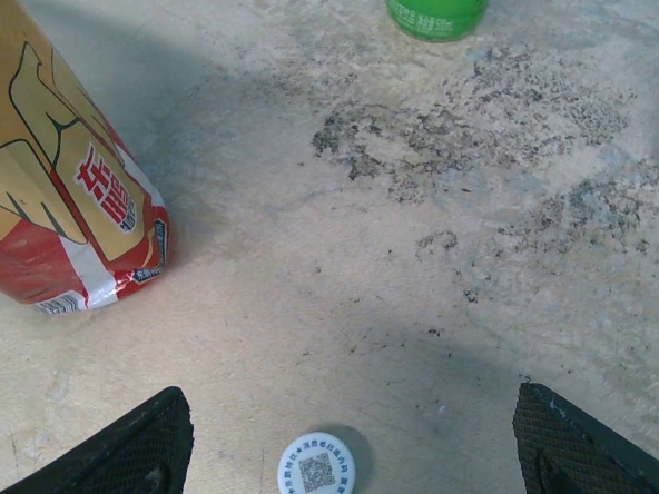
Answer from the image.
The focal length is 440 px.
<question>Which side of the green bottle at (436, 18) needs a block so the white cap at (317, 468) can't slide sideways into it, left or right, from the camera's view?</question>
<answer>left</answer>
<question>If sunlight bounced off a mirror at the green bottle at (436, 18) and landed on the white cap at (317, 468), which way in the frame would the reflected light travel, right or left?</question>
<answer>left</answer>
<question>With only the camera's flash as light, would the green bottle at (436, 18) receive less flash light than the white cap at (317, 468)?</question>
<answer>yes</answer>
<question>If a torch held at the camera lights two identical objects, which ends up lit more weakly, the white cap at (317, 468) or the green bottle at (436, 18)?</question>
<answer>the green bottle</answer>
